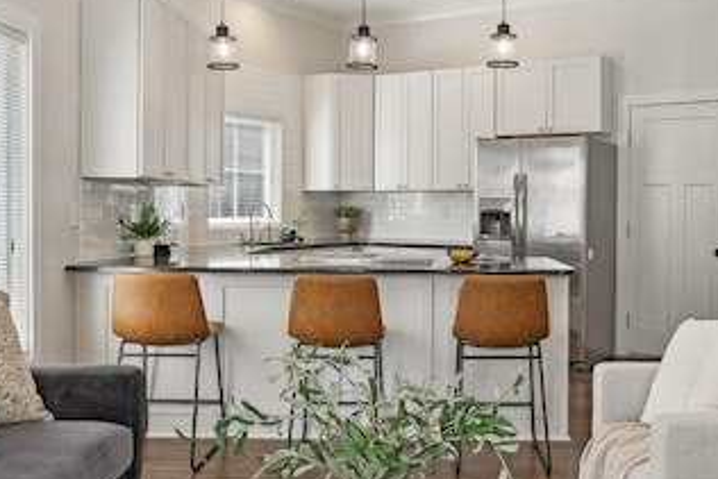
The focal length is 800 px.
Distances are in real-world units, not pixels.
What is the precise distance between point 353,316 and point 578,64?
11.1 feet

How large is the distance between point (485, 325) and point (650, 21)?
360cm

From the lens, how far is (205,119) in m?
5.50

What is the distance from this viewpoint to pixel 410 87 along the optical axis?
7.04 m

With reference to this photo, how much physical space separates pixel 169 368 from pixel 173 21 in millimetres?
2053

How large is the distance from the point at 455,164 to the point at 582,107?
1205 mm

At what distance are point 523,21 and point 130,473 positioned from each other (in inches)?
209

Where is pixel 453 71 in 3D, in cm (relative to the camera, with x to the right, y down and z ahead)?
(81, -144, 679)

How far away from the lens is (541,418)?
423 cm

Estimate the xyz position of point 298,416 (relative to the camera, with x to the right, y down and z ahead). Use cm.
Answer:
(-31, 93, 428)

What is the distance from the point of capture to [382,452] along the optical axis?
1557 millimetres

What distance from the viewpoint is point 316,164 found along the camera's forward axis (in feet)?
23.9

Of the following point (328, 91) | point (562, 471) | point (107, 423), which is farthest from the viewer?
point (328, 91)

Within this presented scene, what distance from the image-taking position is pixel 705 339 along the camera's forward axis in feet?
8.40

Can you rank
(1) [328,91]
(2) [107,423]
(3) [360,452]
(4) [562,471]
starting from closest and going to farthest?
(3) [360,452]
(2) [107,423]
(4) [562,471]
(1) [328,91]

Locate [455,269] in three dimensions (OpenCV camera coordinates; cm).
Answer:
(50, 15, 413)

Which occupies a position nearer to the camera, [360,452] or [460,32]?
[360,452]

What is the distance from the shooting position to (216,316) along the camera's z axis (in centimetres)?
432

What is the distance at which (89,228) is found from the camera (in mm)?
4548

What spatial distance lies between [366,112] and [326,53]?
0.85 m

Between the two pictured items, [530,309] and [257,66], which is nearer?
[530,309]

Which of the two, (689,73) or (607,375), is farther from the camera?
(689,73)

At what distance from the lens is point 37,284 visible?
395cm
